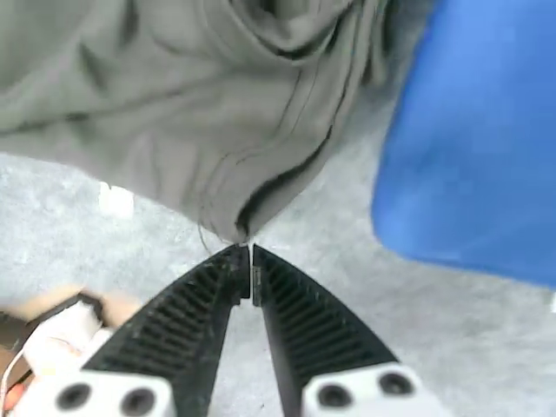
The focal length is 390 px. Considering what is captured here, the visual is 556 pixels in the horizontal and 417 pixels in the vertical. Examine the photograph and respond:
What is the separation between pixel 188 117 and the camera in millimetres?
176

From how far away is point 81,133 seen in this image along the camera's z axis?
18.4cm

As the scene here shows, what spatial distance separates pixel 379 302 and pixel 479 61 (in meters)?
0.141

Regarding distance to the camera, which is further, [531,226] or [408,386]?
[531,226]

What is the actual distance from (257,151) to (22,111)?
108mm

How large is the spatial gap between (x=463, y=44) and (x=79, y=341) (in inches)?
10.20

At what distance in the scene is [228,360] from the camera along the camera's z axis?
0.271 metres

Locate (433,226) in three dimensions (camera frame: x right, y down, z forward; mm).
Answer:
(63, 9, 157)

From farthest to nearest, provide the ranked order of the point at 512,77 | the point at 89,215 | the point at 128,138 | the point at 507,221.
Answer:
the point at 89,215
the point at 128,138
the point at 507,221
the point at 512,77

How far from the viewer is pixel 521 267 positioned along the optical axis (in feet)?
0.529

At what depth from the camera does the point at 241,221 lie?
0.187m

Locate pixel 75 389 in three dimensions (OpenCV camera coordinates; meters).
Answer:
(-0.037, 0.035, 0.074)

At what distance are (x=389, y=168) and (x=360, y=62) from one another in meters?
0.043

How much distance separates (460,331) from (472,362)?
30 mm

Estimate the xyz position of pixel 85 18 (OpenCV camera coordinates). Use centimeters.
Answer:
(-7.6, -7.5, 16.0)

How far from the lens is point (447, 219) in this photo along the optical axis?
0.155 meters

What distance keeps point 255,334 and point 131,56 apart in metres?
0.176

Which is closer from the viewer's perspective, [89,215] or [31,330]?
[89,215]

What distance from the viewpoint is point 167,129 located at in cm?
18.0

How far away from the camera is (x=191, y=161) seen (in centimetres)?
18.3

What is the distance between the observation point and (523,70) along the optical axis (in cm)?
12.7

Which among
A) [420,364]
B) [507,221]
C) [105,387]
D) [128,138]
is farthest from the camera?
[420,364]

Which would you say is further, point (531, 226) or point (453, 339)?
point (453, 339)
